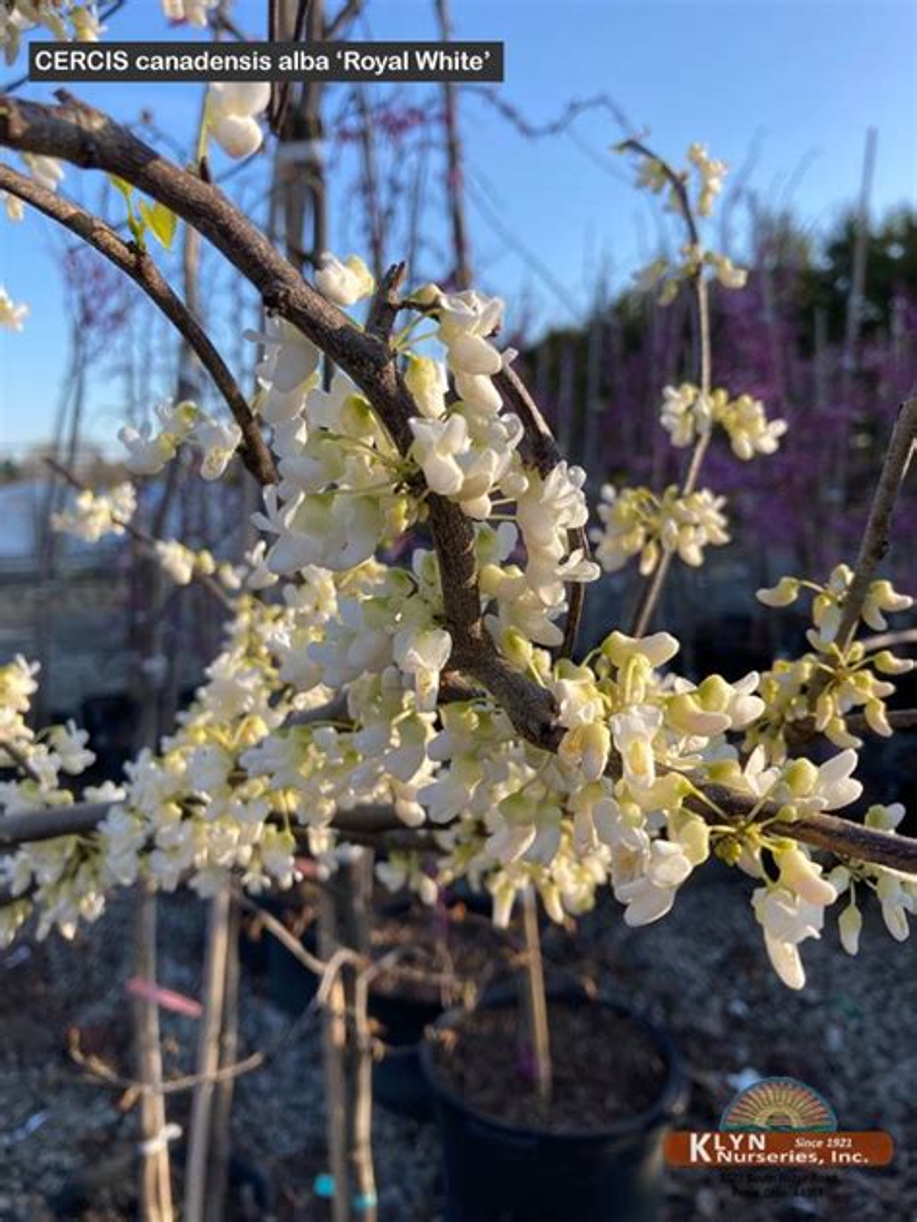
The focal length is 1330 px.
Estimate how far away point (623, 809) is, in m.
0.530
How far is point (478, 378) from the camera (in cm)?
51.0
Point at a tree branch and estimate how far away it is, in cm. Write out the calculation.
Pixel: (544, 466)
Edge pixels: (509, 366), (571, 652)
Apparent size = sqrt((571 - 509)^2 + (652 - 366)^2) = 293 px
Real size: about 11.6 cm
Distance from the camera = focal length * real size / apparent size = 1330 * 11.6 / 293 = 52.7 cm
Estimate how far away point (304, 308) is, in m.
0.497
